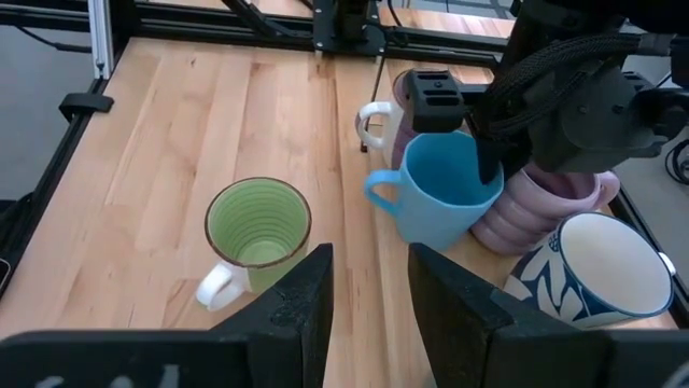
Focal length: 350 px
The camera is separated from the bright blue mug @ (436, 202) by 29.4 cm.
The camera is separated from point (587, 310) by 25.7 cm.
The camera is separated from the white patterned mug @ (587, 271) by 25.8 cm.
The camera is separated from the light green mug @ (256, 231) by 36.4 cm.
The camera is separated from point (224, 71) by 55.2 cm.
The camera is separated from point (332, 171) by 46.7 cm.
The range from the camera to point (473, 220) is 31.4 cm.
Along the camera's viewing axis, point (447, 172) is 34.6 cm out.
